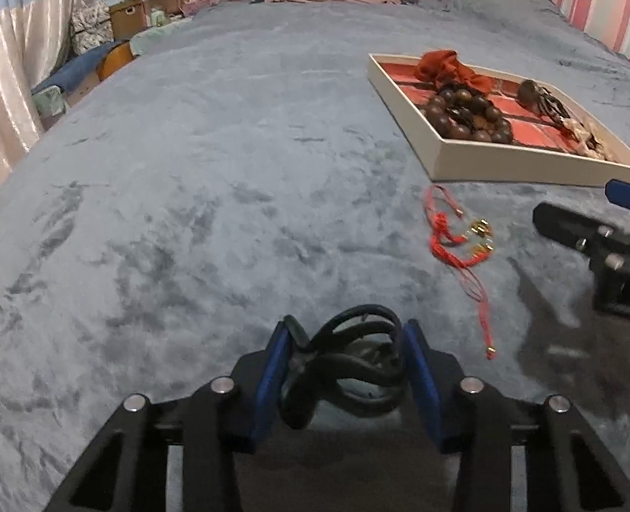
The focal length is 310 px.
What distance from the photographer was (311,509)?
9.2 cm

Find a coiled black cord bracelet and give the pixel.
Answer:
(349,368)

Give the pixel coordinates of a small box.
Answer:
(123,17)

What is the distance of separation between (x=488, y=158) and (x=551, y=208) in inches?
3.38

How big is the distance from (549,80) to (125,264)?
813mm

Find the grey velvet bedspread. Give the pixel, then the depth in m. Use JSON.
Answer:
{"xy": [194, 218], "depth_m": 0.192}

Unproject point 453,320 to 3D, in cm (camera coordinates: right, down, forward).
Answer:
(7.0, 3.3, 14.2)

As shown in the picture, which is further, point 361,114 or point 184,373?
point 361,114

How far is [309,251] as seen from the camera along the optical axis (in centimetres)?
17.3

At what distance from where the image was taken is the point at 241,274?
164 millimetres

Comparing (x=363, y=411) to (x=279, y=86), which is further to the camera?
(x=279, y=86)

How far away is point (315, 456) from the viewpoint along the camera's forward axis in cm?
10.8

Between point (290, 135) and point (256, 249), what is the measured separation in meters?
0.126

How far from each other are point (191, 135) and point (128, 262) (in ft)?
0.495

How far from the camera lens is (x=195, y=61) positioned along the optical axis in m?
0.454

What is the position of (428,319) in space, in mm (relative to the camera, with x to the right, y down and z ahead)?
(56, 32, 143)

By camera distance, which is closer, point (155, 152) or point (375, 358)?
point (375, 358)

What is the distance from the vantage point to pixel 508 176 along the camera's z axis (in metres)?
0.203

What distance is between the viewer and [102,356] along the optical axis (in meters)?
0.131

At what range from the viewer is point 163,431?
0.067 metres
